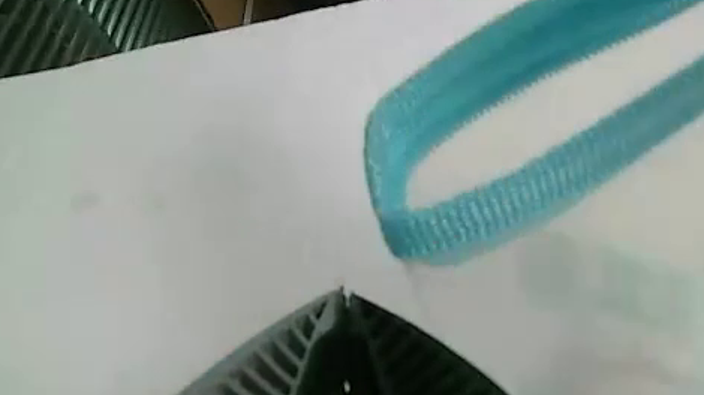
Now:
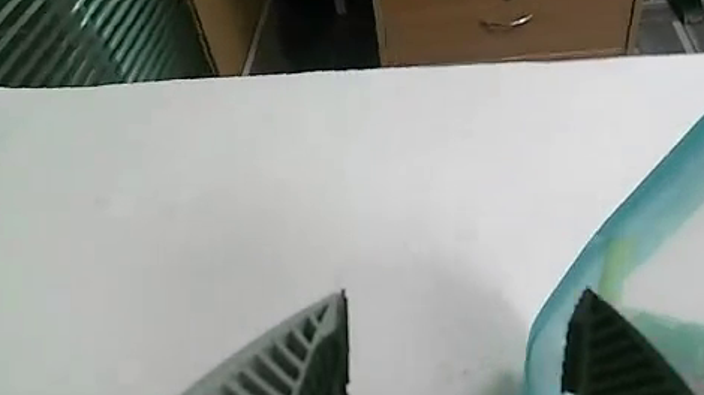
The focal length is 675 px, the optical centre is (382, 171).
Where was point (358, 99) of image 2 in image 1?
[349, 37]
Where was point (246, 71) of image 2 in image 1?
[247, 20]
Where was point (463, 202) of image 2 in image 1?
[476, 138]
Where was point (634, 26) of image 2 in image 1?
out of view
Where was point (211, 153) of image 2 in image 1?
[198, 120]
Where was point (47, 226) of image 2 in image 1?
[36, 224]
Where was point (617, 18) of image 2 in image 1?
out of view
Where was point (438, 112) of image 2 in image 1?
[437, 39]
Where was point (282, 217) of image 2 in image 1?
[279, 182]
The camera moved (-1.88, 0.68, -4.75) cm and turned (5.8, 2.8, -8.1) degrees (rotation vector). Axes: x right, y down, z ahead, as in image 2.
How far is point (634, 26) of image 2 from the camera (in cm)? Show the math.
Match in image 1: out of view, so can't triangulate
Depth by eye ≈ 143.8 cm
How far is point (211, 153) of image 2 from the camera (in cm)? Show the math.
Match in image 1: (198, 120)
Lens distortion: small
With the camera's turn undone = (198, 120) rotated by (-5.8, -2.8, 8.1) degrees = (167, 160)
Parallax in x = 167 - 211 = -44 px
Pixels from centre = 167 - 382 = -215 px
Depth = (focal length · move right - pixels from centre · move ahead) / parallax = (675 · (-1.88) - (-215) · (-4.75)) / (-44) = (-1269 - 1021.25) / (-44) = -2290.25 / (-44) = 52.1 cm
